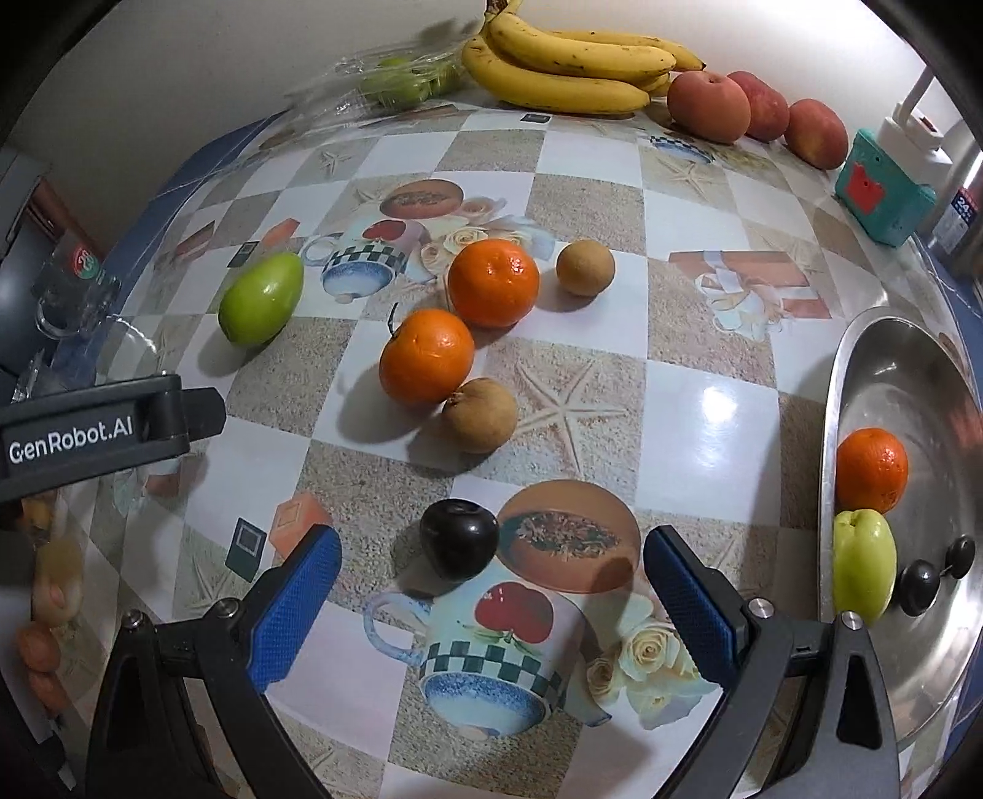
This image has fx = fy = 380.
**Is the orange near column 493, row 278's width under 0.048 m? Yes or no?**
Yes

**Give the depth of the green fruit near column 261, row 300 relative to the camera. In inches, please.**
The green fruit near column 261, row 300 sits about 5.9 in away.

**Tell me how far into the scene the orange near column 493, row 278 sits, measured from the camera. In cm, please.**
Estimated at 13.2 cm.

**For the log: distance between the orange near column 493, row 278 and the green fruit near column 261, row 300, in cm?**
Straight line: 11.1 cm.

